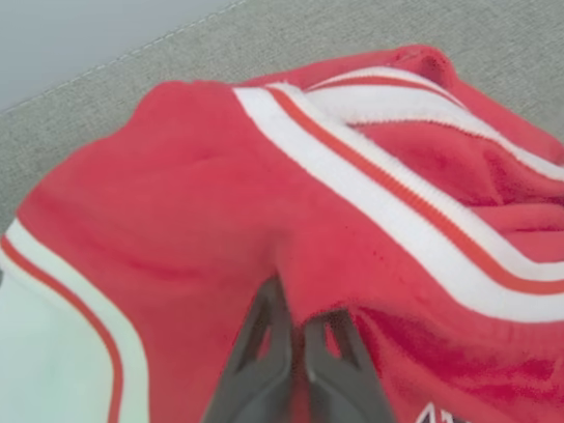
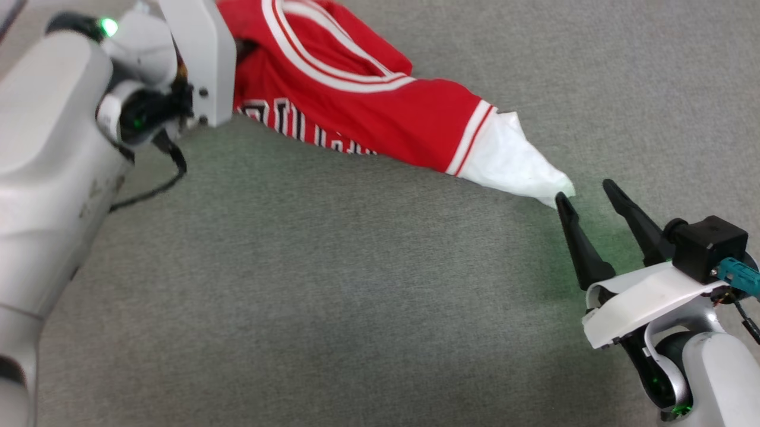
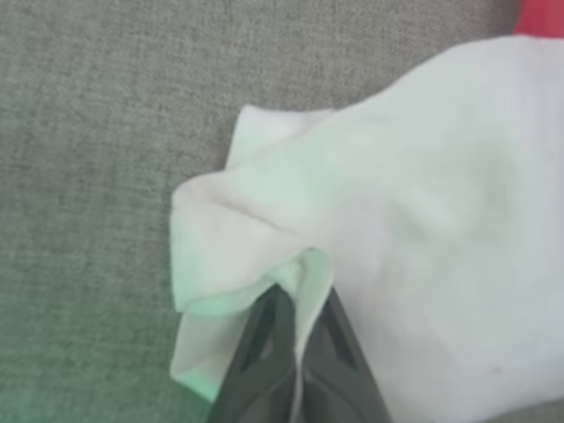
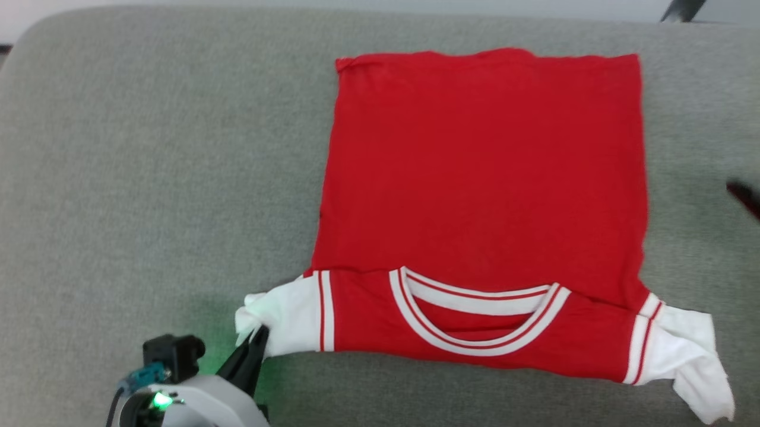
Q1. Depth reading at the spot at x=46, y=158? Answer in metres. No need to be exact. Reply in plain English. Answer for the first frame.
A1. It's roughly 0.21 m from the lens.

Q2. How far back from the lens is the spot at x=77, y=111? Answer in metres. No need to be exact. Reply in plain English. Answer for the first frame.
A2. Its depth is about 0.22 m.

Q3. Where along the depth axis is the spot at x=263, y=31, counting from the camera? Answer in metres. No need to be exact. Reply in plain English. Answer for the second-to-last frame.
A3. 0.11 m or so.

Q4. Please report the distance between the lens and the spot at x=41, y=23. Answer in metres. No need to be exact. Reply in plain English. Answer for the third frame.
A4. Depth: 0.10 m.

